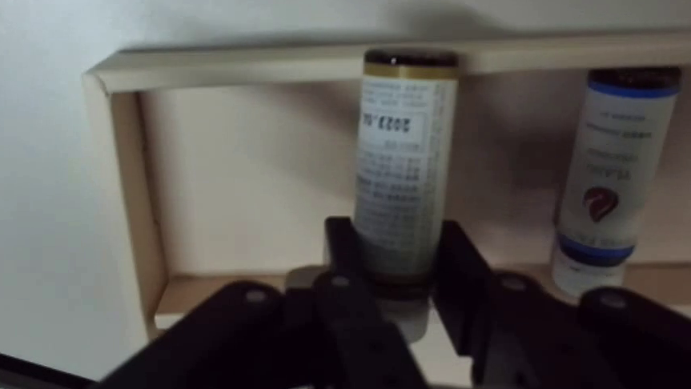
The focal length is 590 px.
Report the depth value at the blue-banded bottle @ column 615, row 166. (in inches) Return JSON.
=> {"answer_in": 7.3}
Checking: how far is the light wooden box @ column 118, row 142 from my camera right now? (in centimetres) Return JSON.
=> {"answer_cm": 17.1}
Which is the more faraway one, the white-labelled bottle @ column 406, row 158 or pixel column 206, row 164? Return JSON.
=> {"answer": "pixel column 206, row 164"}
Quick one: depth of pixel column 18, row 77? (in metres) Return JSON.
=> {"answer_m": 0.185}
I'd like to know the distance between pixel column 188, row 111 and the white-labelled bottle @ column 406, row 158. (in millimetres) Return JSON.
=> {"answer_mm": 82}
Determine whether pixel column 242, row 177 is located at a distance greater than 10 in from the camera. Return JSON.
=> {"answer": false}
